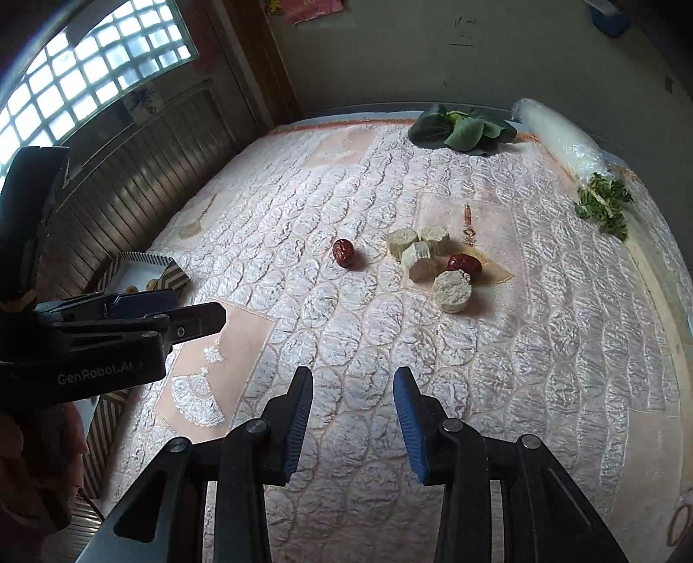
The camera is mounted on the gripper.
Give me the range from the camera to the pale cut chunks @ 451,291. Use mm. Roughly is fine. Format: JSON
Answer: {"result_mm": 174}
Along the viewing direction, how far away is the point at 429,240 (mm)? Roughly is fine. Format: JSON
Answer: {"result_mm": 207}
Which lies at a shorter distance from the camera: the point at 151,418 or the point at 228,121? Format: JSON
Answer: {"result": "point at 151,418"}
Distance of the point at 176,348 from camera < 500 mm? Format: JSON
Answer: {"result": true}
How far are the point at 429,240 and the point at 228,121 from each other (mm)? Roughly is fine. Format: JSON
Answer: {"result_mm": 599}
